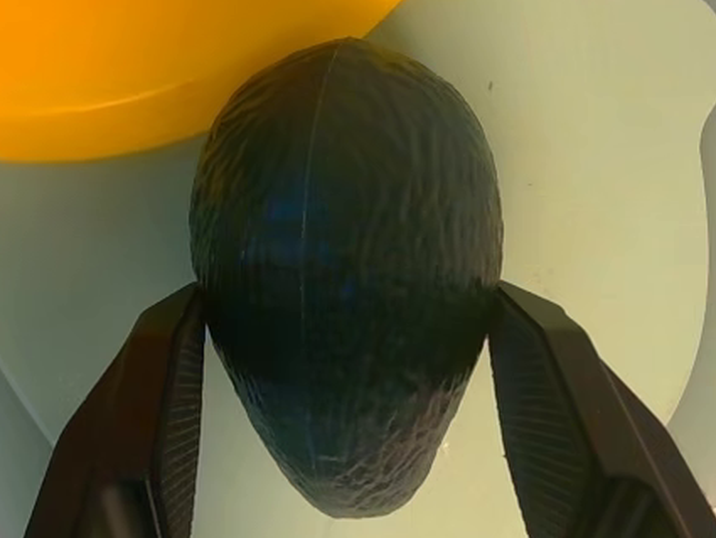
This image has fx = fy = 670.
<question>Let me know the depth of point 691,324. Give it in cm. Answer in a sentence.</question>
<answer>From the lens, point 691,324 is about 17.5 cm away.</answer>
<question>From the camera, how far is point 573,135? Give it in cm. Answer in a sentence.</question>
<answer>The estimated depth of point 573,135 from the camera is 16.5 cm.</answer>
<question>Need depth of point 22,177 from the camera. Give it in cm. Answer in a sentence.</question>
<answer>Measured from the camera, point 22,177 is 14.7 cm away.</answer>
